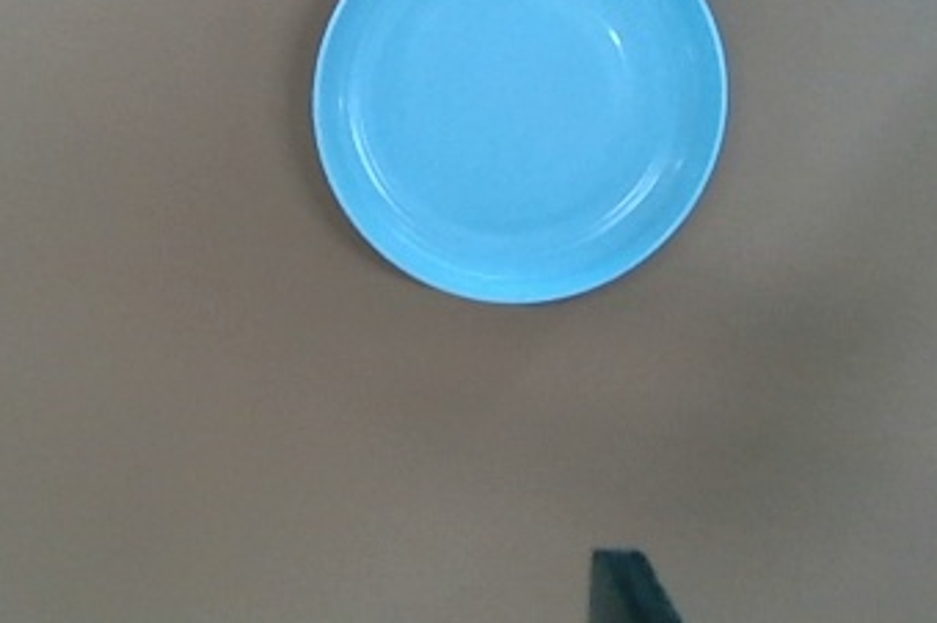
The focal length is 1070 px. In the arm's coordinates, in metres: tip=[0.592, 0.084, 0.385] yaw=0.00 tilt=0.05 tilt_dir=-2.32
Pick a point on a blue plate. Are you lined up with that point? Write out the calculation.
Blue plate: pixel (519, 86)
Spot straight below the gripper: (352, 193)
Offset right in the image ~ 0.083 m
Offset up in the image ~ 0.051 m
Image right, in the arm's axes = (cos(yaw), sin(yaw)) = (cos(0.00), sin(0.00)) = (1.000, 0.000)
Image up, in the arm's axes = (-sin(yaw), cos(yaw)) = (0.000, 1.000)
Move = offset right * image right + offset up * image up = 0.083 * (1.000, 0.000) + 0.051 * (0.000, 1.000) = (0.083, 0.051) m
Target = tip + move = (0.592, 0.084) + (0.083, 0.051) = (0.675, 0.135) m
Distance to move = sqrt(0.083**2 + 0.051**2) = 0.097 m
Lined up (within 0.02 m)? 0.097 >= 0.02, so no
